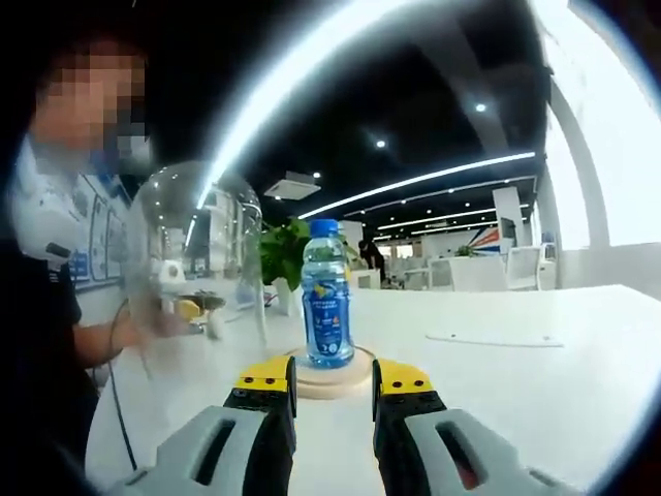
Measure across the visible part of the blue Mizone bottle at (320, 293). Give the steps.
Actual size ≈ 5.9 cm
Endpoints: (304, 295), (348, 291)
Size in the image = √((348 - 304)² + (295 - 291)²) = 44 px
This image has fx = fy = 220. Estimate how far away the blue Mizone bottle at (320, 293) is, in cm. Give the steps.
Distance from the camera = focal length × actual size / size in the image = 220 × 5.9 / 44 = 29.5 cm
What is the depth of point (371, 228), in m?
5.697
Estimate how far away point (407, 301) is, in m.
0.830
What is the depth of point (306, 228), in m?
0.631
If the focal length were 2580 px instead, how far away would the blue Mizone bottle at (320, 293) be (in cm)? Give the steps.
Distance from the camera = focal length × actual size / size in the image = 2580 × 5.9 / 44 = 346.0 cm
